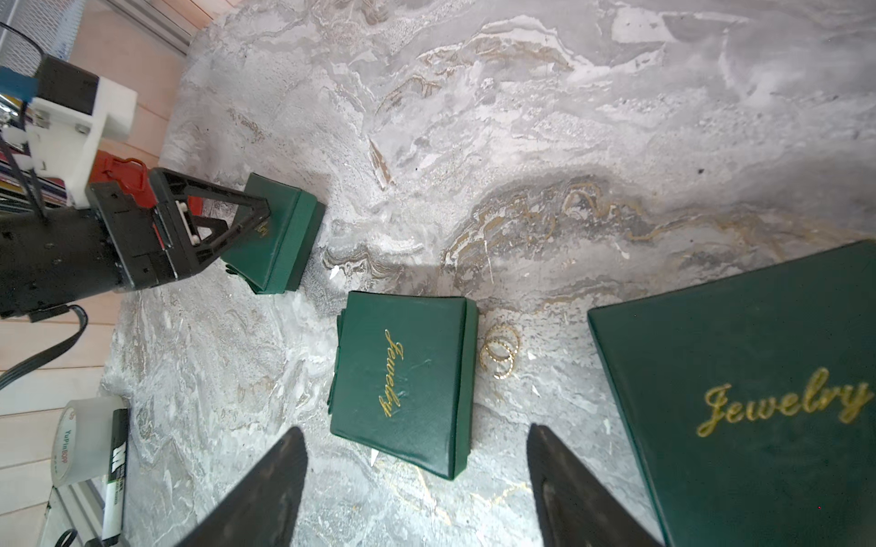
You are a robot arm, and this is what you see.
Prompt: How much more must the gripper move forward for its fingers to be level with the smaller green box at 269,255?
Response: Approx. 17.1 centimetres.

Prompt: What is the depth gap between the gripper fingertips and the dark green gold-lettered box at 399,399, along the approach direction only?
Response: Approx. 6.1 centimetres.

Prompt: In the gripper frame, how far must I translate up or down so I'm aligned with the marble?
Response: 6.1 centimetres up.

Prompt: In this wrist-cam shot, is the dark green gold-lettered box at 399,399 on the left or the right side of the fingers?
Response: Left.

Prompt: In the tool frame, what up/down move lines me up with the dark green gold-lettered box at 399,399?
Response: 5.1 centimetres down.

